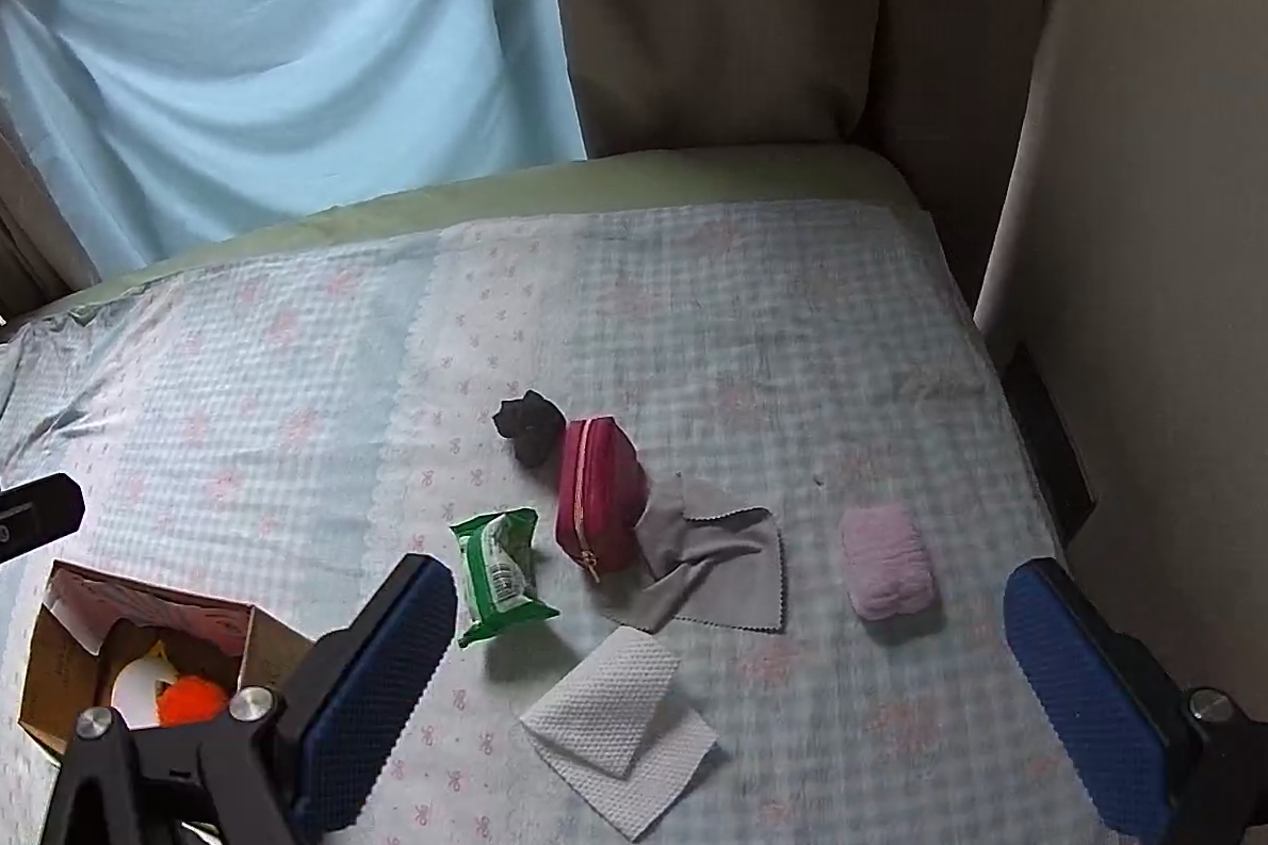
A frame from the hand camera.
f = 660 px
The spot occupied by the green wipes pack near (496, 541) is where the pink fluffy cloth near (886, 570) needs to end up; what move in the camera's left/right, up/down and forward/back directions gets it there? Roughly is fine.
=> Left by 10 in, up by 0 in and forward by 1 in
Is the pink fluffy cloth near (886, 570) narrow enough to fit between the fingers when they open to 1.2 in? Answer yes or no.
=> No
